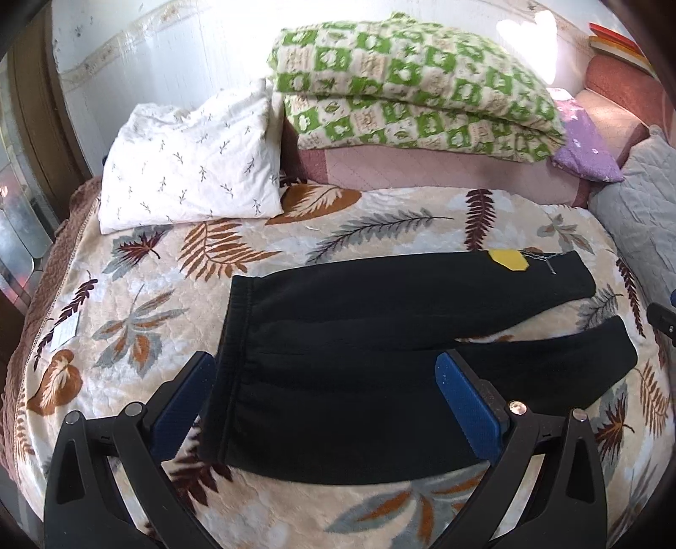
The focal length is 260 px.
Which object has the greater depth, the leaf-print bedspread at (x=140, y=304) or the folded green checked blanket at (x=405, y=85)?
Answer: leaf-print bedspread
Depth of the point at (x=543, y=348) from the viewer (inches)? Leave out the unit.
Answer: 8.5
Please give distance of the folded green checked blanket at (x=405, y=85) from the point at (x=530, y=260). (Unit: inches) Leave out the unit.
Answer: 12.2
For the log: distance between the leaf-print bedspread at (x=140, y=304) and the white pillow at (x=190, y=160) (inches)? Leave out the unit.
Answer: 9.3
So is the yellow tag at (x=508, y=259) further from the camera than 23 inches, would you say?
Answer: no
